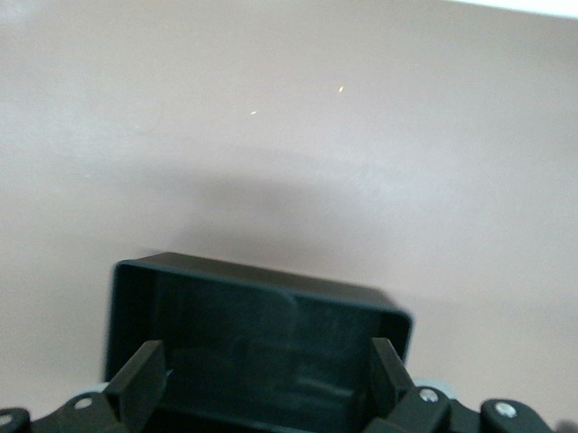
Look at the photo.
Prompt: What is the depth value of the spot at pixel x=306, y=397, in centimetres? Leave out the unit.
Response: 44.6

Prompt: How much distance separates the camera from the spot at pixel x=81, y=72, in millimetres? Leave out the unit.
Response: 457

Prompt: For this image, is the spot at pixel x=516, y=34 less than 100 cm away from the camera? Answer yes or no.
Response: Yes.

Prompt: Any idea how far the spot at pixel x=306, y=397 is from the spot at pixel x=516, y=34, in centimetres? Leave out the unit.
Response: 51.4

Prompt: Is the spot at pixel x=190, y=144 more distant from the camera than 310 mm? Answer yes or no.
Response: Yes.

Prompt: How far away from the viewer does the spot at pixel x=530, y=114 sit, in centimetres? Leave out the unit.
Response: 41.9

